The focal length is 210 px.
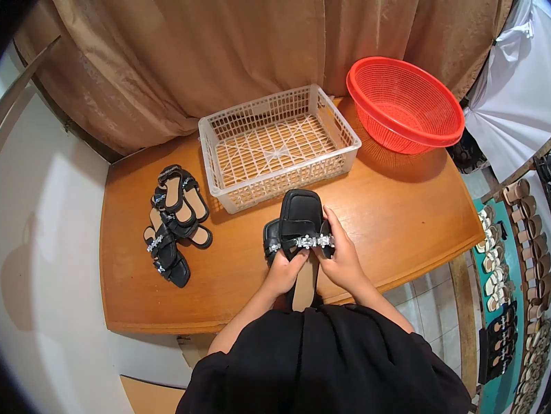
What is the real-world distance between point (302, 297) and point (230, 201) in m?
0.354

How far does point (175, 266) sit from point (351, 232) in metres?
0.548

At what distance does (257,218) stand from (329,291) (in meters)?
0.304

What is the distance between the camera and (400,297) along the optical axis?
43.17 inches

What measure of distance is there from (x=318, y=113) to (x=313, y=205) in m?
0.526

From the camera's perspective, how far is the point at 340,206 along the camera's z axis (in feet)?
2.073

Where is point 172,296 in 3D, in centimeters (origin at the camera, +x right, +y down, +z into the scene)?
(-34.1, 28.9, 58.5)

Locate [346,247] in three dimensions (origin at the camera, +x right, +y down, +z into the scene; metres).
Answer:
(0.111, 0.065, 0.320)

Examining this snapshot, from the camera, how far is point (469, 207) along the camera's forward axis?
21.94 inches

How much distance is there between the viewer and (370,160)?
0.683 metres

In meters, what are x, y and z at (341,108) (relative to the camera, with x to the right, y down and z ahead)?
(0.272, -0.415, 0.788)

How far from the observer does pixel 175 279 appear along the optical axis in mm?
592

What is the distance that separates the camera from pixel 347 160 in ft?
2.031

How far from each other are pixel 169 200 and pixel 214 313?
1.202 ft

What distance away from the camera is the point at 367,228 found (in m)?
0.595

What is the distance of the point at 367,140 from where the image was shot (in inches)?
28.20

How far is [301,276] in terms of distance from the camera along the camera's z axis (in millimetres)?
368

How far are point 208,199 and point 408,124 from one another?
0.851 metres
